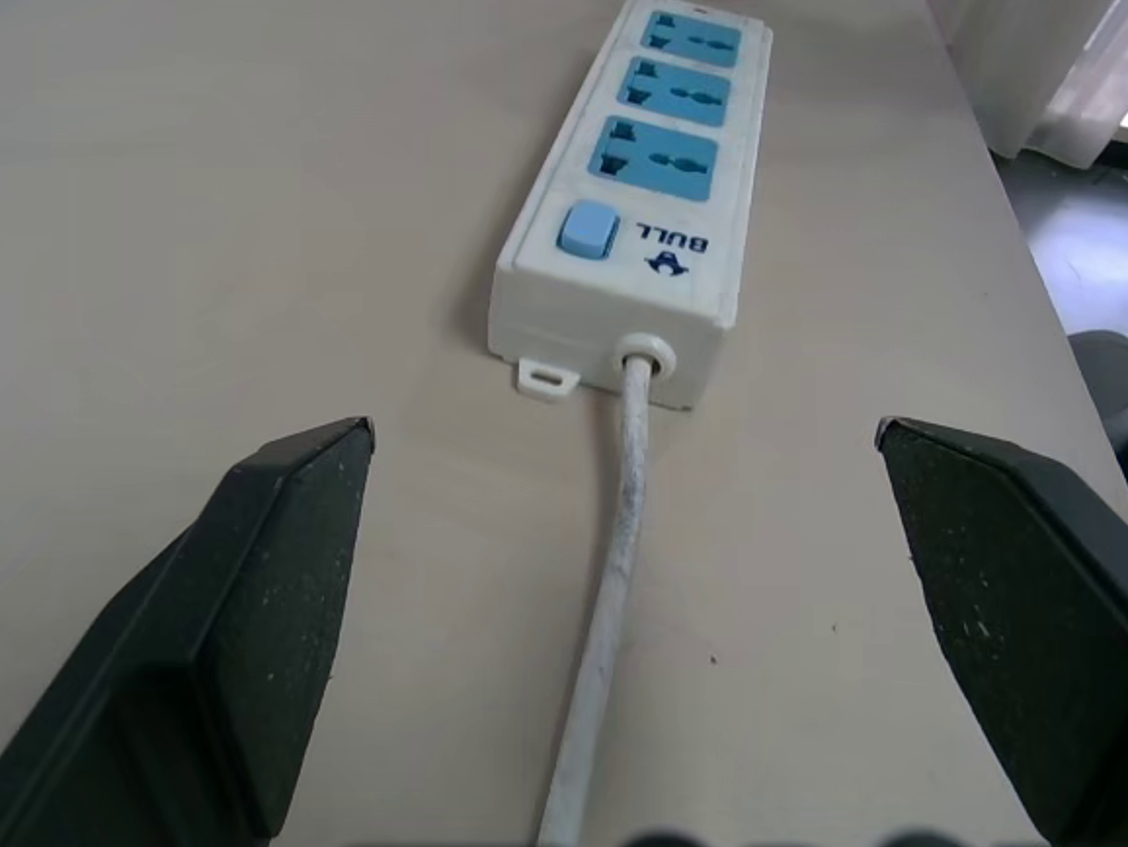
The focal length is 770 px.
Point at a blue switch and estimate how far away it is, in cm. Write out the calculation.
Location: (592, 225)
Edges: (564, 221), (614, 238)
Size in pixels = sqrt((614 - 564)**2 + (238 - 221)**2) = 53 px
True size ~ 1.2 cm
Depth = focal length * true size / size in pixels = 770 * 1.2 / 53 = 17.4 cm
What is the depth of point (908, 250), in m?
0.244
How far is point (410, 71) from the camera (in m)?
0.277
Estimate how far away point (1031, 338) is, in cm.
22.5
